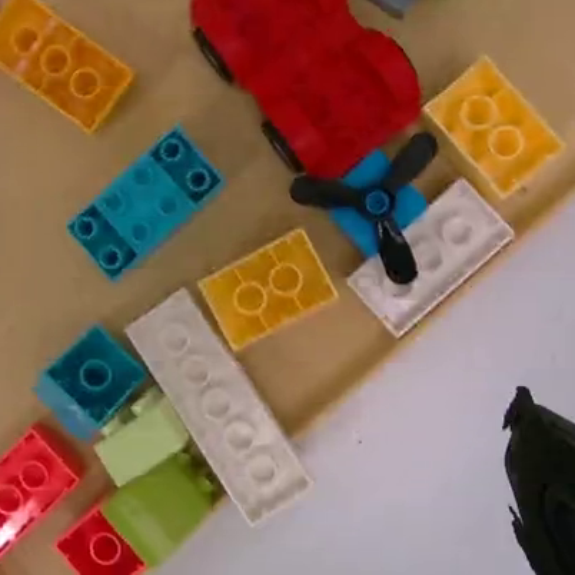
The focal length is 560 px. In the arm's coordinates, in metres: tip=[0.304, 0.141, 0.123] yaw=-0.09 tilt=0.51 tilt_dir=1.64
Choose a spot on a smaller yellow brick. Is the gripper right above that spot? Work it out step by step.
Smaller yellow brick: at (504, 142)
Spot straight below the gripper: (263, 339)
Gap right in the picture ≈ 0.094 m
Gap up in the picture ≈ 0.077 m
Picture right, in the arm's axes = (cos(yaw), sin(yaw)) = (cos(-0.09), sin(-0.09)) = (0.996, -0.090)
Picture up, in the arm's axes = (-sin(yaw), cos(yaw)) = (0.090, 0.996)
Move = gap right · picture right + gap up · picture up = 0.094 · (0.996, -0.090) + 0.077 · (0.090, 0.996) = (0.101, 0.068) m
Target = tip + move = (0.304, 0.141) + (0.101, 0.068) = (0.405, 0.209) m
Length of the move = √(0.101² + 0.068²) = 0.122 m
Lined up (within 0.02 m)? 0.122 ≥ 0.02, so no
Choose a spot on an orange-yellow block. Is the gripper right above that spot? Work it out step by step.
Orange-yellow block: at (69, 70)
Spot straight below the gripper: (263, 339)
Gap right in the picture ≈ -0.080 m
Gap up in the picture ≈ 0.111 m
Picture right, in the arm's axes = (cos(yaw), sin(yaw)) = (cos(-0.09), sin(-0.09)) = (0.996, -0.090)
Picture up, in the arm's axes = (-sin(yaw), cos(yaw)) = (0.090, 0.996)
Move = gap right · picture right + gap up · picture up = -0.080 · (0.996, -0.090) + 0.111 · (0.090, 0.996) = (-0.070, 0.118) m
Target = tip + move = (0.304, 0.141) + (-0.070, 0.118) = (0.234, 0.259) m
Length of the move = √((-0.070)² + 0.118²) = 0.137 m
Lined up (within 0.02 m)? 0.137 ≥ 0.02, so no
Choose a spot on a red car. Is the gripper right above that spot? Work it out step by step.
Red car: at (332, 85)
Spot straight below the gripper: (263, 339)
Gap right in the picture ≈ 0.028 m
Gap up in the picture ≈ 0.100 m
Picture right, in the arm's axes = (cos(yaw), sin(yaw)) = (cos(-0.09), sin(-0.09)) = (0.996, -0.090)
Picture up, in the arm's axes = (-sin(yaw), cos(yaw)) = (0.090, 0.996)
Move = gap right · picture right + gap up · picture up = 0.028 · (0.996, -0.090) + 0.100 · (0.090, 0.996) = (0.037, 0.097) m
Target = tip + move = (0.304, 0.141) + (0.037, 0.097) = (0.341, 0.238) m
Length of the move = √(0.037² + 0.097²) = 0.104 m
Lined up (within 0.02 m)? 0.104 ≥ 0.02, so no
